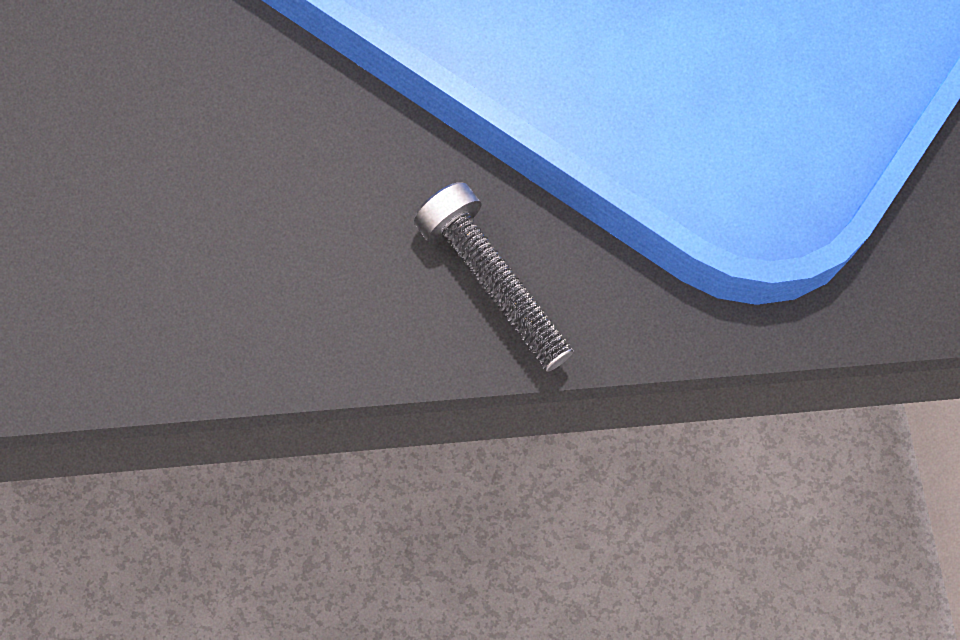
Operator: What's the as-the-crow-flies distance from pixel 515,270 to pixel 390,9 in centimeters? A rough figure will do. Spell it out.
Robot: Seven centimetres.
Operator: Distance of the bolt seen at 489,269 from the lens in centimeters? A rough figure will do. Spell it out.
Robot: Thirty-six centimetres.
Operator: In the actual world, pixel 869,318 is how far from the bolt seen at 489,269 in centimeters? A rough figure will do. Spell it out.
Robot: Nine centimetres.
Operator: Give me the range from the camera to pixel 390,9. (Unit: centimeters) A rough figure will do. Spell it out.
Robot: Thirty-nine centimetres.
